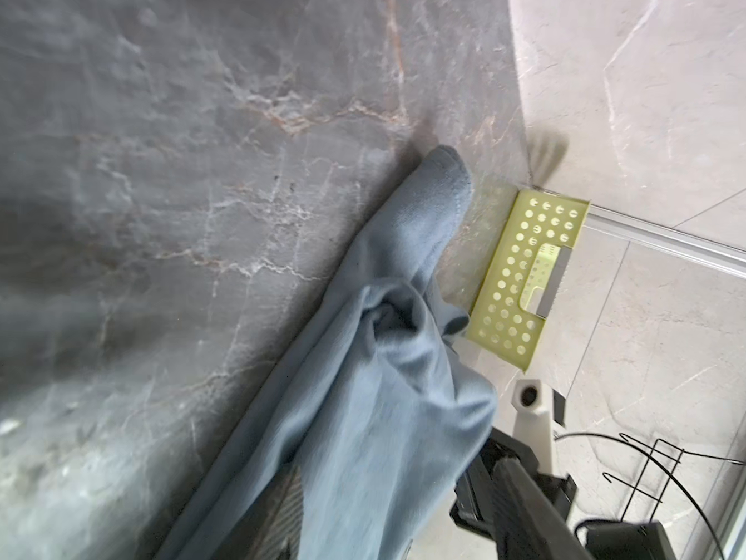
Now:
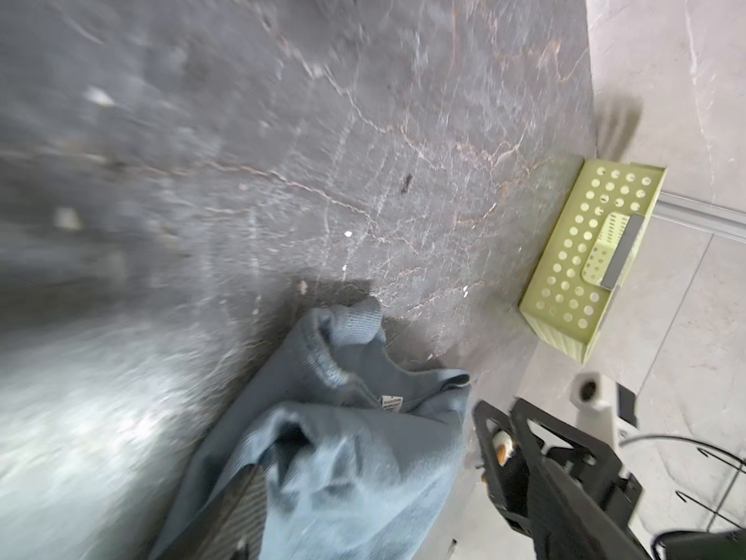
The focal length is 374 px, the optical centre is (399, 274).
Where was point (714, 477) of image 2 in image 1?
[633, 457]
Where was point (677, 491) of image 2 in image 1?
[604, 472]
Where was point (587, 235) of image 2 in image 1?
[523, 264]
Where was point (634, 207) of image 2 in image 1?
[563, 238]
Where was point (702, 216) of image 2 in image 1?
[620, 226]
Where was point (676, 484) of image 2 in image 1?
[603, 466]
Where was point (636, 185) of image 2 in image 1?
[564, 217]
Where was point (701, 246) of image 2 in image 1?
[620, 252]
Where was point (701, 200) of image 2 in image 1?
[620, 212]
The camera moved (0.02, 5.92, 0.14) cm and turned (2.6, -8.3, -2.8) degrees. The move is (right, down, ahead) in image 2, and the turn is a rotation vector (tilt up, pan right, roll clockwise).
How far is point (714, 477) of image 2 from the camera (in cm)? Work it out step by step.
Same point in image 1: (633, 457)
Lens distortion: small, but non-square pixels can throw off triangulation
Depth ≈ 59.4 cm
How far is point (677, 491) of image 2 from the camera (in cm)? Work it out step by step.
Same point in image 1: (604, 472)
Lens distortion: small, but non-square pixels can throw off triangulation
Depth ≈ 61.4 cm
